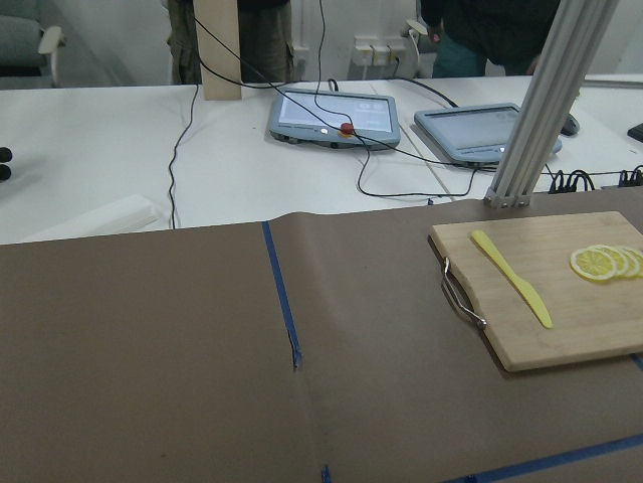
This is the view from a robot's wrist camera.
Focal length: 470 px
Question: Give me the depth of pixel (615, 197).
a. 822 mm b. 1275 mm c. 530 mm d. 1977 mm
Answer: a. 822 mm

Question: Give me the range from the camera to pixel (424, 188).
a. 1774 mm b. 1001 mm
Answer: b. 1001 mm

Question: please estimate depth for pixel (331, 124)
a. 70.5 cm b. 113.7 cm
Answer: b. 113.7 cm

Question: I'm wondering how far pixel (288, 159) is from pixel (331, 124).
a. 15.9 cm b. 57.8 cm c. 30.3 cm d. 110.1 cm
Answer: a. 15.9 cm

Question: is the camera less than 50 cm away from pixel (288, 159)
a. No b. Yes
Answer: a. No

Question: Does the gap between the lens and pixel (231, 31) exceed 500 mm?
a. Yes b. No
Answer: a. Yes

